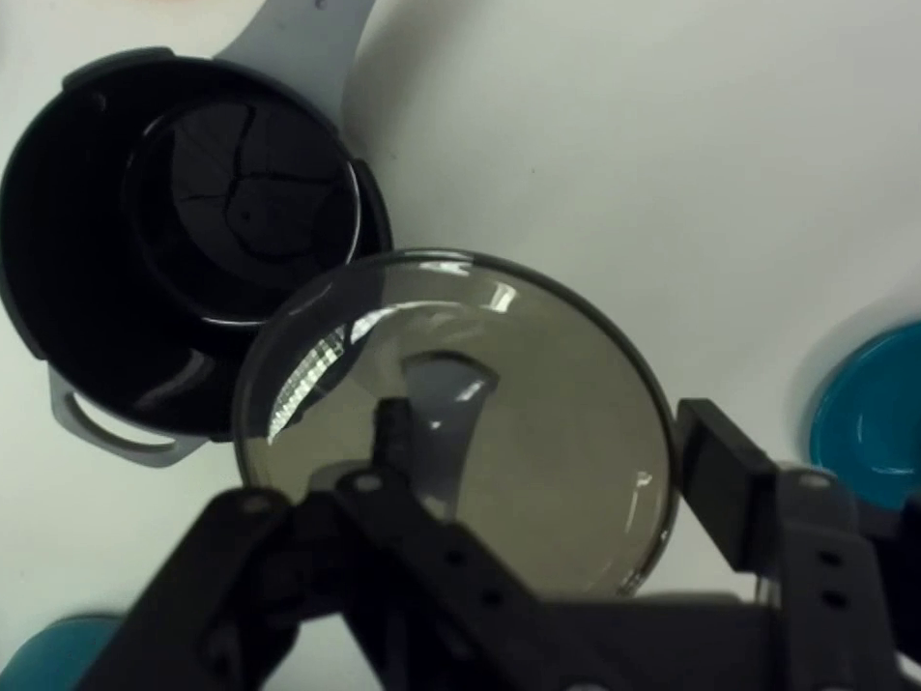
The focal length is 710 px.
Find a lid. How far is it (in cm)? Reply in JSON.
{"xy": [441, 330], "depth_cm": 15.8}
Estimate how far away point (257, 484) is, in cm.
17.1
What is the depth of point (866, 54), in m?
0.259
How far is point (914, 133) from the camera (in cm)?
26.9
